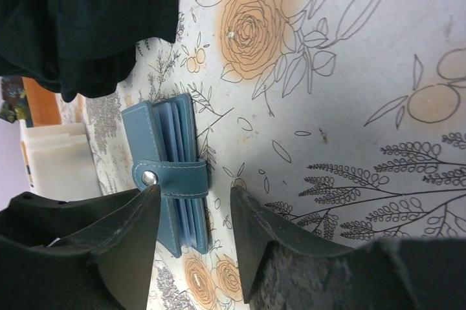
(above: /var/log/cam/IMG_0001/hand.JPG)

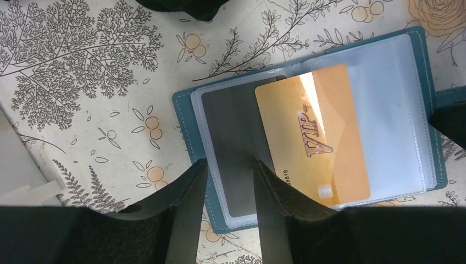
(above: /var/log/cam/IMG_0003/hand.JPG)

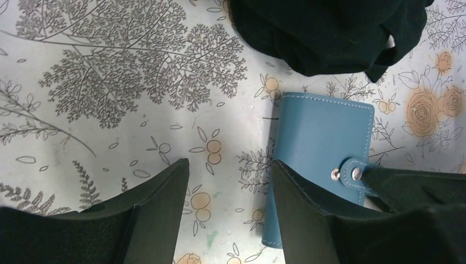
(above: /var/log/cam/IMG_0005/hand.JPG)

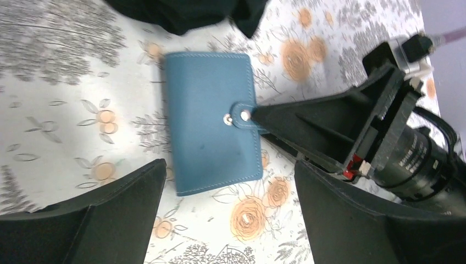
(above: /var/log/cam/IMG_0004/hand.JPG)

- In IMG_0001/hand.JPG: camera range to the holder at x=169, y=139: 6.8 in
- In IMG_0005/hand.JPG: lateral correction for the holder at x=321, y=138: 2.4 in to the right
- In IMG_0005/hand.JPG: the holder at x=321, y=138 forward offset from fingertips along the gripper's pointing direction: 0.7 in
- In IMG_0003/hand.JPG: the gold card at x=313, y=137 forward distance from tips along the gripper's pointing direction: 0.4 in
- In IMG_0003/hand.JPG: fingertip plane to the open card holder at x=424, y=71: 1.5 in
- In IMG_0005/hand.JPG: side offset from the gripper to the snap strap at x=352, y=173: 3.3 in to the right
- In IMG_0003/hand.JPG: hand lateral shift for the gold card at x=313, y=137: 2.0 in to the right
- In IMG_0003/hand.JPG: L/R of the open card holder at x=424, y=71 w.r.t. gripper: right
